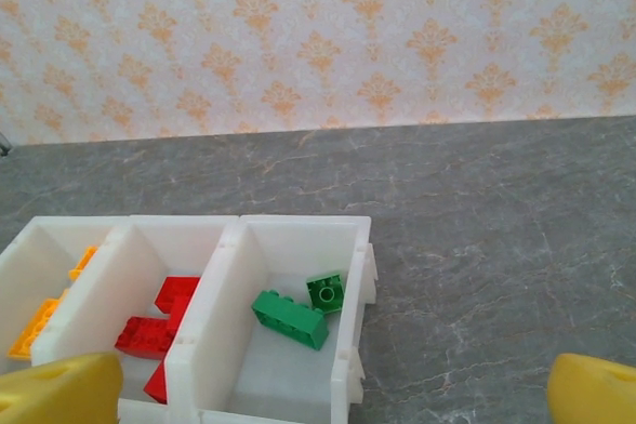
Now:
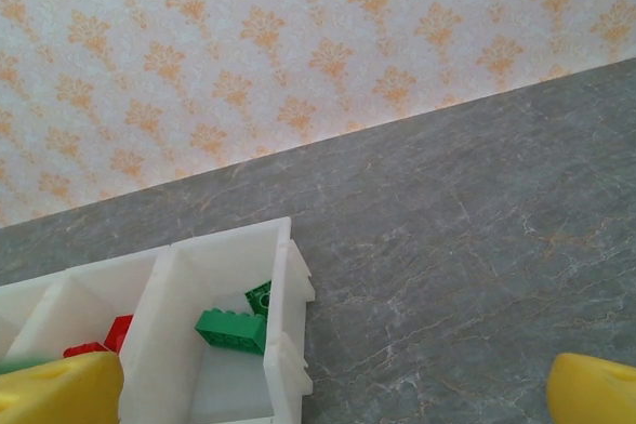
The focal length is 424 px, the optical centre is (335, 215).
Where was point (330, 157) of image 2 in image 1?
[406, 147]
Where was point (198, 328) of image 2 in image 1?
[254, 308]
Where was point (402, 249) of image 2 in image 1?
[474, 270]
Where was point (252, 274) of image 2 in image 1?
[315, 263]
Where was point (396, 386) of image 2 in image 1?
[449, 418]
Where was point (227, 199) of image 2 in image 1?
[292, 168]
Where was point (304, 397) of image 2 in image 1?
[352, 405]
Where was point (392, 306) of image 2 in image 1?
[455, 330]
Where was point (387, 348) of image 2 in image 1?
[445, 375]
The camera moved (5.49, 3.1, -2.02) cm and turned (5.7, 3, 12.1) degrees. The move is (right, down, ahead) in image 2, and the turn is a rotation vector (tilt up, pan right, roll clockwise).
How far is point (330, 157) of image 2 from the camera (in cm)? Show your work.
Match in image 1: (406, 147)
Lens distortion: small
Corrected for the turn = (406, 147) rotated by (-5.7, -3, -12.1) degrees = (372, 179)
Parallax in x = 372 - 330 = 42 px
Pixels from centre = 372 - 335 = 37 px
Depth = (focal length * move right - pixels from centre * move ahead) / parallax = (424 * 5.49 - 37 * (-2.02)) / 42 = (2327.76 - (-74.74)) / 42 = 2402.5 / 42 = 57.2 cm
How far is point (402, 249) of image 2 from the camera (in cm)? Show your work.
Match in image 1: (474, 270)
Lens distortion: small
Corrected for the turn = (474, 270) rotated by (-5.7, -3, -12.1) degrees = (465, 284)
Parallax in x = 465 - 402 = 63 px
Pixels from centre = 465 - 335 = 130 px
Depth = (focal length * move right - pixels from centre * move ahead) / parallax = (424 * 5.49 - 130 * (-2.02)) / 63 = (2327.76 - (-262.6)) / 63 = 2590.36 / 63 = 41.1 cm
